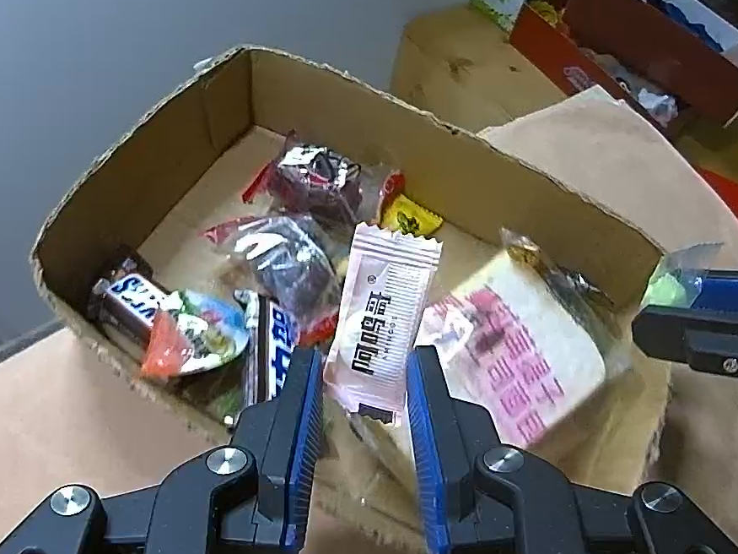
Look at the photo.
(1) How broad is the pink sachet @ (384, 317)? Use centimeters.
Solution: 2 centimeters.
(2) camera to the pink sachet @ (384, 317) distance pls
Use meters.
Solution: 0.12 meters.
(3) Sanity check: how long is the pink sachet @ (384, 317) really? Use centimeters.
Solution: 4 centimeters.
